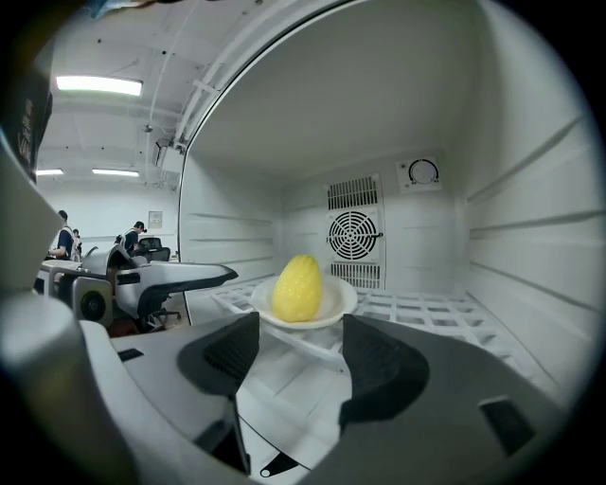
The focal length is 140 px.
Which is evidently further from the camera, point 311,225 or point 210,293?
point 311,225

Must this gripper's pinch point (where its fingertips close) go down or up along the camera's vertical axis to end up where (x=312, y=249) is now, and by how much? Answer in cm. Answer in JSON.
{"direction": "up", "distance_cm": 4.2}

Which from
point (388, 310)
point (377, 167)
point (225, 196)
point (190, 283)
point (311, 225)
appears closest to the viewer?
point (190, 283)

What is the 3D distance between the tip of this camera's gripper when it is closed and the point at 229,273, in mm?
60

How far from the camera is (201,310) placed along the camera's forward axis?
0.196 m

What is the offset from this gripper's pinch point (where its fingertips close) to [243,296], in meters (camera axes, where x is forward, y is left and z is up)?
(0.086, 0.070, -0.023)

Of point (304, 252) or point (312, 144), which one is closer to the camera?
point (312, 144)

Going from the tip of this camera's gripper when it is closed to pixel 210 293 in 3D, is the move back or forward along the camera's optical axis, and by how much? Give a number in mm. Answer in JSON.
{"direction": "forward", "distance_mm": 104}

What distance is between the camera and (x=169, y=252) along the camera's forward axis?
150.1 centimetres

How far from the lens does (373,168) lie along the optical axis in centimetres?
20.4

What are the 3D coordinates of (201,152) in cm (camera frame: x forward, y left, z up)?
(17.9, 15.2, 14.6)

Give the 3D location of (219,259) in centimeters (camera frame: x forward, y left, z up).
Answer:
(22.6, 13.3, -2.6)

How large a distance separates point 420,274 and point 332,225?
0.164 metres

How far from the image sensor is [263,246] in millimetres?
303

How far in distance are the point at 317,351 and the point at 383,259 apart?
7.09 inches

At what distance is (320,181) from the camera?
0.265 m

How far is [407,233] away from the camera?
0.181 m

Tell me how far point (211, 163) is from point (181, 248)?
14.9cm

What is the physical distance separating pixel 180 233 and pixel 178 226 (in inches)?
0.42

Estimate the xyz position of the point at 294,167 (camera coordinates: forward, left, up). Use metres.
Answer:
(0.250, 0.006, 0.145)

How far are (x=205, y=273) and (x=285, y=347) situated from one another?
284mm

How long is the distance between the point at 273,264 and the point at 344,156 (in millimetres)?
261

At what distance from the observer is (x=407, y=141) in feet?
0.480

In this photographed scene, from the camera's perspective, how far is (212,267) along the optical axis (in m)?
0.114

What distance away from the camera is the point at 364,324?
0.235 feet

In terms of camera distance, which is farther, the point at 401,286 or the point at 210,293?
the point at 210,293

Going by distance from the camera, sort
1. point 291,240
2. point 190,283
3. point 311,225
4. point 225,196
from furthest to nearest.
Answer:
point 291,240 → point 311,225 → point 225,196 → point 190,283
